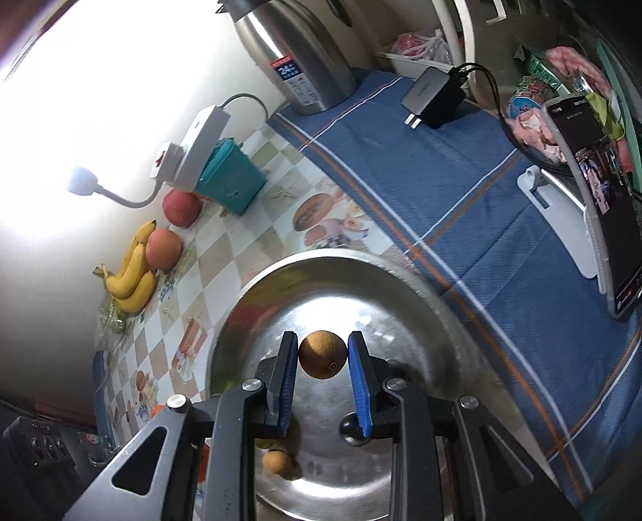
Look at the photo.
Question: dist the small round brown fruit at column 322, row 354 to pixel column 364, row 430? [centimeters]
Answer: Estimated: 5.2cm.

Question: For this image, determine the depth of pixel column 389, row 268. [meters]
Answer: Depth: 0.165m.

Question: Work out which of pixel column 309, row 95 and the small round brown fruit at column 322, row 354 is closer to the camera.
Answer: It's the small round brown fruit at column 322, row 354.

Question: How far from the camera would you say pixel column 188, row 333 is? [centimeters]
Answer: Looks like 30.8cm.

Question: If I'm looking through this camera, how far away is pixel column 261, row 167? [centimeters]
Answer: It's 35.4cm away.

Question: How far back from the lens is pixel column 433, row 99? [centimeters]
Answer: Roughly 18.9cm from the viewpoint.

